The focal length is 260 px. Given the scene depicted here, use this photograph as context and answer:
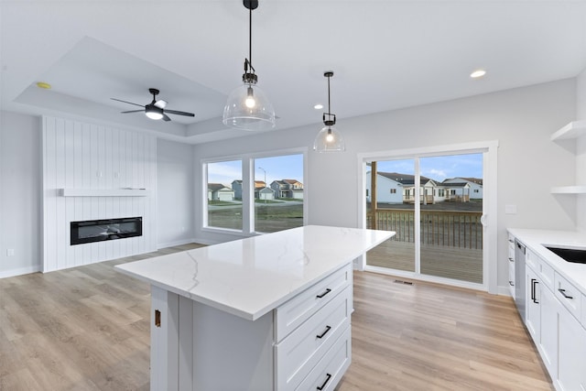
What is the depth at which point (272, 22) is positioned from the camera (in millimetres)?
1953

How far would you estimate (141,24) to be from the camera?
6.41 ft

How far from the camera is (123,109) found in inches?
188

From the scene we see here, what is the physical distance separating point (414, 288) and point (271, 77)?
3.31 meters

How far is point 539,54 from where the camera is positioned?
95.5 inches

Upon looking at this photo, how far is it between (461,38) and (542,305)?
2.20 meters

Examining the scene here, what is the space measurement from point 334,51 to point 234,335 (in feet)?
7.87

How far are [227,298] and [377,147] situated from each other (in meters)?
3.72

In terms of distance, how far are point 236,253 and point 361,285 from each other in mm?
2434

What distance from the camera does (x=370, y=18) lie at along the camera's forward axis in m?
1.94

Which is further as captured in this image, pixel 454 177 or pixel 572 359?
pixel 454 177

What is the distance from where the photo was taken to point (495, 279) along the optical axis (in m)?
3.35

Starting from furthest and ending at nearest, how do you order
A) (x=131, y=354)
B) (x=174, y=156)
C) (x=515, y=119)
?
(x=174, y=156) > (x=515, y=119) > (x=131, y=354)

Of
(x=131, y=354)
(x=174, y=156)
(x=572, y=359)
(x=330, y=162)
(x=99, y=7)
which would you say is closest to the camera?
(x=572, y=359)

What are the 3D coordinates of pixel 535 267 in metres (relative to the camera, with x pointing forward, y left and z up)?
(2.05, -1.93, -0.58)

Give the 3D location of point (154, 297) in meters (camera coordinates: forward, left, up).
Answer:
(1.39, 0.75, -0.55)

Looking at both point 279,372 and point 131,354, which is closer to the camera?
point 279,372

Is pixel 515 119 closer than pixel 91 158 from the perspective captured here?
Yes

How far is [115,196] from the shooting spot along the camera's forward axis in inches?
204

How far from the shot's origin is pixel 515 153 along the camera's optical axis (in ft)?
10.6

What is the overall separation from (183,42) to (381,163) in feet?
10.8

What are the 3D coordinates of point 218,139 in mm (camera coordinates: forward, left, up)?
(6180, 1791, 1340)

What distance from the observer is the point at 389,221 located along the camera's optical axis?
433cm
